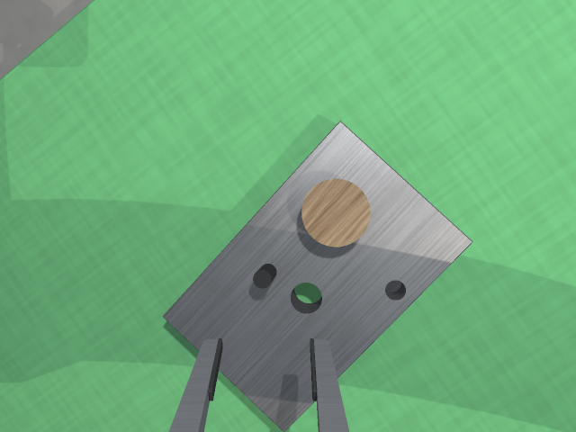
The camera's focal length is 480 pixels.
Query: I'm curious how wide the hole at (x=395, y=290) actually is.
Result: 10 millimeters
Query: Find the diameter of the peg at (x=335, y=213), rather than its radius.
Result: 32 millimeters
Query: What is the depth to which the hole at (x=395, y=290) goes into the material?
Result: 18 millimeters
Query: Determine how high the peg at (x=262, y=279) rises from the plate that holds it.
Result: 19 millimeters
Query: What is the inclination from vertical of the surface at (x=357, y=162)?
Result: 90 deg
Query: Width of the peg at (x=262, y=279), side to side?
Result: 9 millimeters
